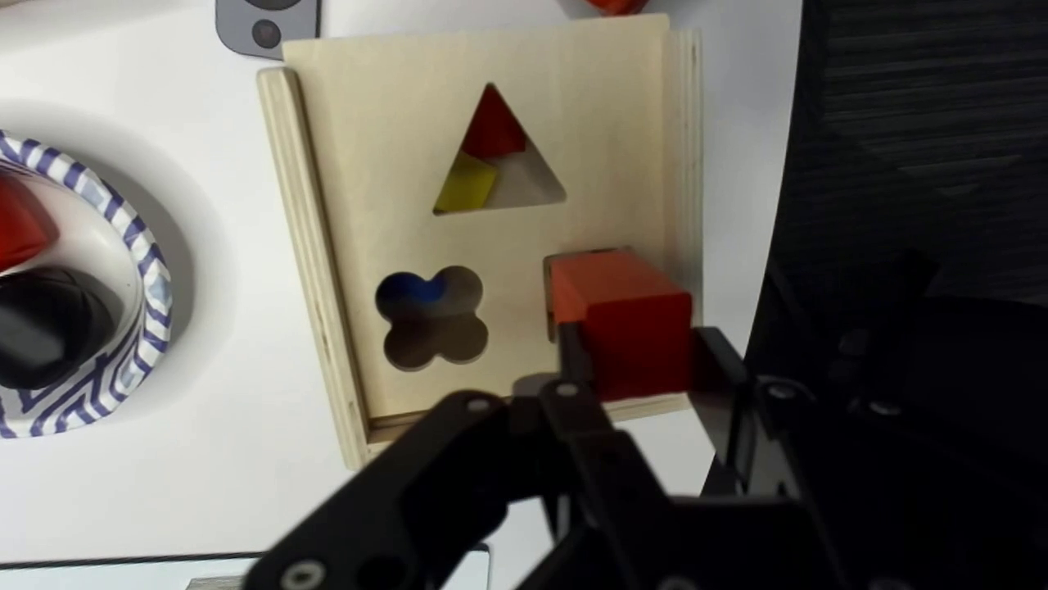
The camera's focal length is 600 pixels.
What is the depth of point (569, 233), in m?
0.219
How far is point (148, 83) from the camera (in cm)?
29.3
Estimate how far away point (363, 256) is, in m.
0.208
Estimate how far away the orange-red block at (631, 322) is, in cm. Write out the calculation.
Physical size ~ 3.0 cm
Opposite edges: (580, 328), (690, 316)
Size in the image = sqrt((690 - 580)**2 + (328 - 316)**2) = 111 px
Depth = focal length * physical size / size in the image = 600 * 3.0 / 111 = 16.2 cm
